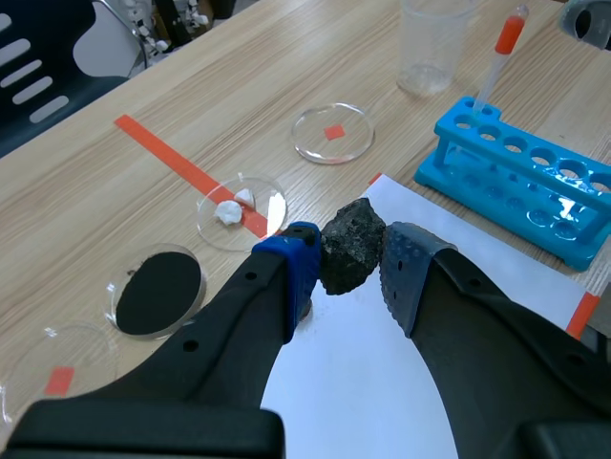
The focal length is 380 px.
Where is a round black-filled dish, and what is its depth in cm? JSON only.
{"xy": [158, 291], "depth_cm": 32.5}
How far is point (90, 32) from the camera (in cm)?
141.7
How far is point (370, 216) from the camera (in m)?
0.16
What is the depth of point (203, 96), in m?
0.48
